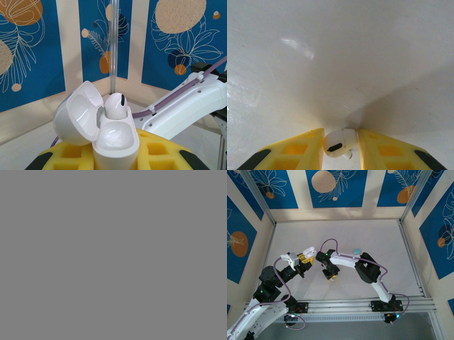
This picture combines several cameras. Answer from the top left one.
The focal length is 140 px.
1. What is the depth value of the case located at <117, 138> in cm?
Maybe 6.0 centimetres.
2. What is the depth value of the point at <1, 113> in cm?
Maybe 56.2 centimetres.
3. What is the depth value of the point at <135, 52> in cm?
Maybe 90.0 centimetres.
